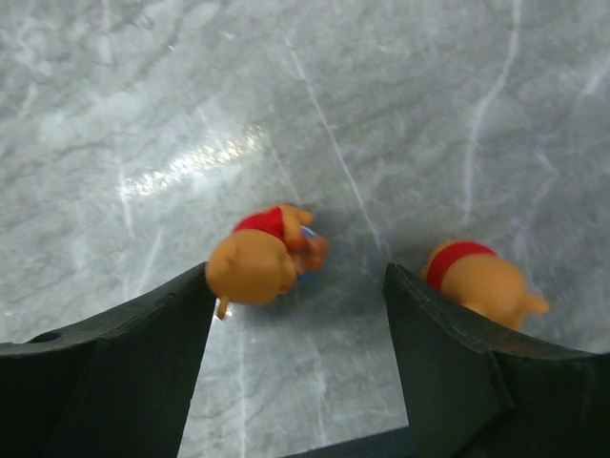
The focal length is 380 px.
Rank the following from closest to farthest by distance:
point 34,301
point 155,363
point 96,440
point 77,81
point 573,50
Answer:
1. point 96,440
2. point 155,363
3. point 573,50
4. point 77,81
5. point 34,301

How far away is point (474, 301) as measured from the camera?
0.11 meters

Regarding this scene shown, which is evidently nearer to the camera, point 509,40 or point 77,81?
point 509,40

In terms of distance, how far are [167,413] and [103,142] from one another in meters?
0.11

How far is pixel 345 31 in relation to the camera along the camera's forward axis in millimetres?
138

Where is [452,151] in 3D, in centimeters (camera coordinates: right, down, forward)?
(5.3, -2.8, 14.1)

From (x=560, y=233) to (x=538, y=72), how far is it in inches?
2.35

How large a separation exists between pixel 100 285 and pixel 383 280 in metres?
0.13

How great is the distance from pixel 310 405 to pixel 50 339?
0.12 meters

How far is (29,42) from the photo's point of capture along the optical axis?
0.503ft

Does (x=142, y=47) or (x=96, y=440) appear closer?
(x=96, y=440)

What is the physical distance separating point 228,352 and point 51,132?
12.2cm

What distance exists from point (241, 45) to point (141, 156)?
61 mm

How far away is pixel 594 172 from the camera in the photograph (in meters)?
0.14

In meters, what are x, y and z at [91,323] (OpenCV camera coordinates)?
(-0.051, 0.023, 0.086)

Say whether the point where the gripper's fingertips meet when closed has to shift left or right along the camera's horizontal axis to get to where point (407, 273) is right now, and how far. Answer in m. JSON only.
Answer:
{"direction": "right", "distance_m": 0.038}

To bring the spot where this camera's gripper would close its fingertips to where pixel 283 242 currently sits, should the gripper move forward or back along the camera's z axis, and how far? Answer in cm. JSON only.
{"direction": "back", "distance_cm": 2.7}

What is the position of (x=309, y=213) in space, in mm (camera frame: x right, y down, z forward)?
(-1, -5, 146)

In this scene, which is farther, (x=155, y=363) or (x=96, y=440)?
(x=155, y=363)

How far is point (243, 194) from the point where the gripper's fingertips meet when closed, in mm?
39

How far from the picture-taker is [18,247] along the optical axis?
0.17 metres

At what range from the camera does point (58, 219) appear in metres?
0.17

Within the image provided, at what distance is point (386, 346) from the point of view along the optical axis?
0.516 feet

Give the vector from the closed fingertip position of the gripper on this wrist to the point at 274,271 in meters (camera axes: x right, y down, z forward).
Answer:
(-0.006, -0.005, -0.038)

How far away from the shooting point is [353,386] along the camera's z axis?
16.2 centimetres

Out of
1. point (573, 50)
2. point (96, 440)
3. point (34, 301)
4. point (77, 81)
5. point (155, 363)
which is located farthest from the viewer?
point (34, 301)

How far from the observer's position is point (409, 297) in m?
0.12
